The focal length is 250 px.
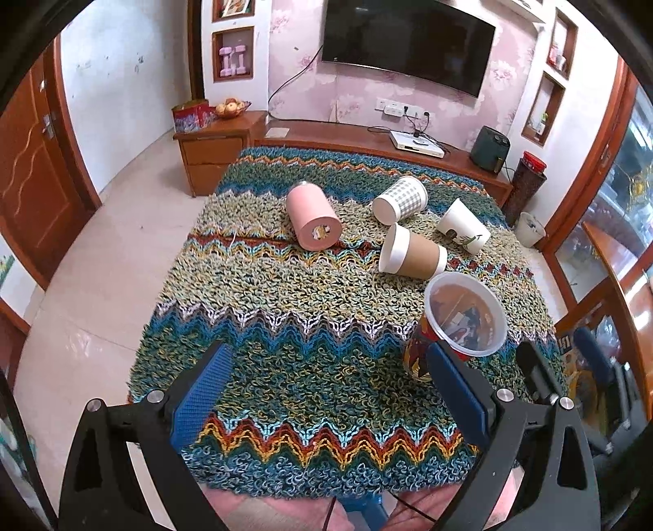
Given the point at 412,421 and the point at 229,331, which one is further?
the point at 229,331

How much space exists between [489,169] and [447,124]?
1.446 ft

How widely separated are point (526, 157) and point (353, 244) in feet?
5.805

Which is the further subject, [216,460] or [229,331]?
[229,331]

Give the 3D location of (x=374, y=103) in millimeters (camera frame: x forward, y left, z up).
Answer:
(1402, -316, 1144)

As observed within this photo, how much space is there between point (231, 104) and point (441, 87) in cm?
136.2

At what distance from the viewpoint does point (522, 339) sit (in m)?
0.303

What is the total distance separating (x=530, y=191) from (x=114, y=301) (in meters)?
2.708

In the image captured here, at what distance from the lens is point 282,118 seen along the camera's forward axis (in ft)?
4.979

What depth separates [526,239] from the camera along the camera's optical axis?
147.3 cm

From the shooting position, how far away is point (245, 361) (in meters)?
0.264

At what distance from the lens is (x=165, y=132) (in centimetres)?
205.1

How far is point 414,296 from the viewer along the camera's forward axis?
1.095ft

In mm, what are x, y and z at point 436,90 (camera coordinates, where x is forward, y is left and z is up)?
(1250, -733, 1235)

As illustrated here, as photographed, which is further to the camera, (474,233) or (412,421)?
(474,233)

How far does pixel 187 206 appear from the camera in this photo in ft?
4.602

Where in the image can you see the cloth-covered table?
(285,319)

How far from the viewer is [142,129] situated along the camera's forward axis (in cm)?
168.3
